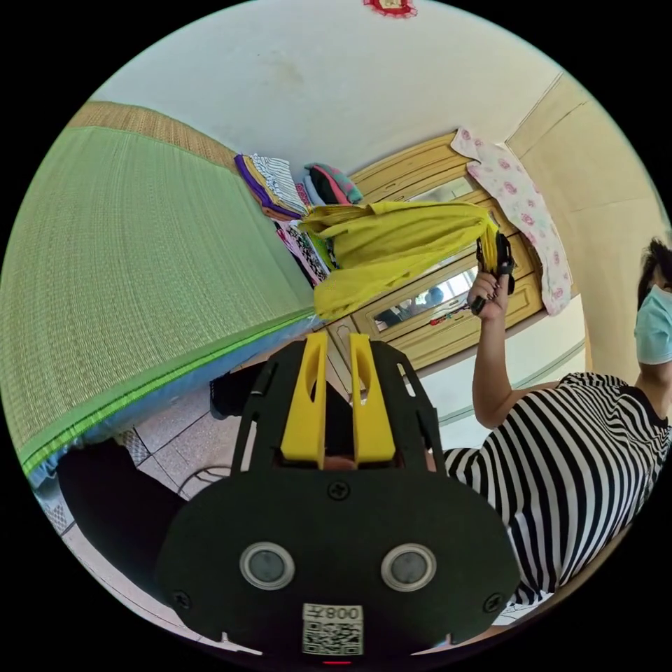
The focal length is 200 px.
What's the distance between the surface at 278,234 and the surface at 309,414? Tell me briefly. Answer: I get 80.7 cm.
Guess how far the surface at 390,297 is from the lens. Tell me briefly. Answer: 148.8 cm or so.
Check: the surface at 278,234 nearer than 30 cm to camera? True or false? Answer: false
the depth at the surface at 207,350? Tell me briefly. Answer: Maybe 27.7 cm.
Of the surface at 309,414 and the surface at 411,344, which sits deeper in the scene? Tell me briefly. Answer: The surface at 411,344 lies farther out.
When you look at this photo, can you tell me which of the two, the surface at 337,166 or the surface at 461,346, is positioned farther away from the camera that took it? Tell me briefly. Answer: The surface at 461,346.
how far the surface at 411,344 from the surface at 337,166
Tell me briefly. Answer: I get 149.7 cm.
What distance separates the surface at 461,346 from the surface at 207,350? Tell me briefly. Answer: Best guess: 166.2 cm.
